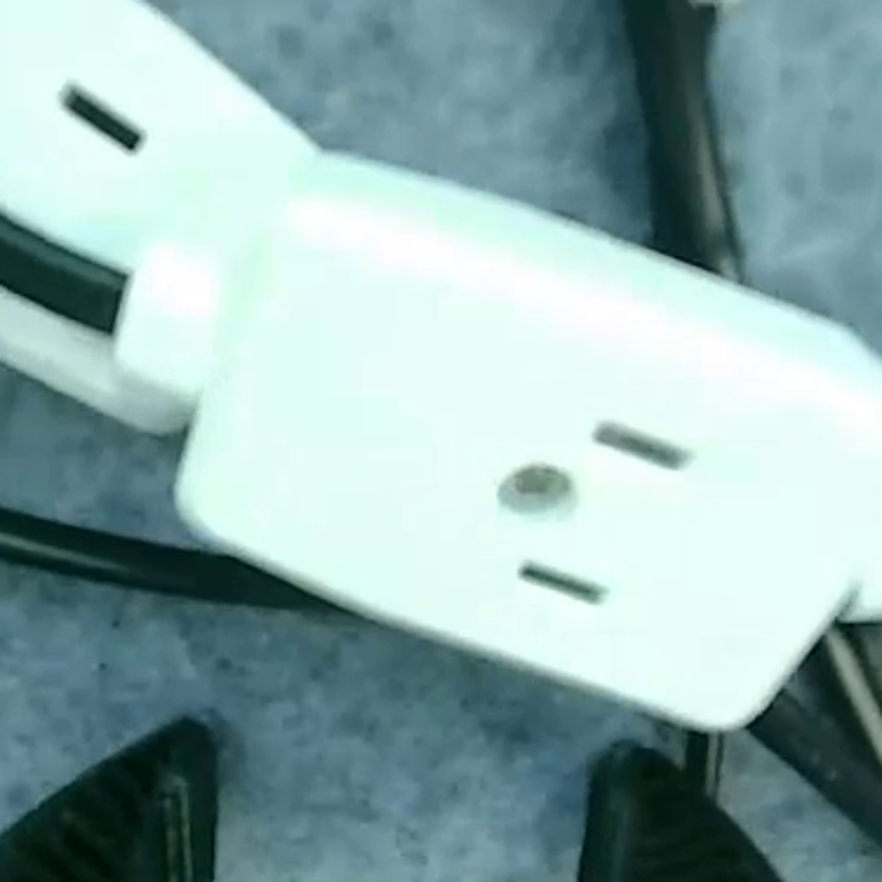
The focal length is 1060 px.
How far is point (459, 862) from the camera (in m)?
0.138
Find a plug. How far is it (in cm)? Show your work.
Pixel: (518, 436)
Endpoints: (129, 291), (863, 566)
Span in the image = √((863 - 129)² + (566 - 291)²) = 784 px
Physical span ≈ 6.5 cm
Depth = focal length × physical span / span in the image = 1060 × 6.5 / 784 = 8.8 cm
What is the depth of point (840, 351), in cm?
8.9
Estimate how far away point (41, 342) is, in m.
0.102
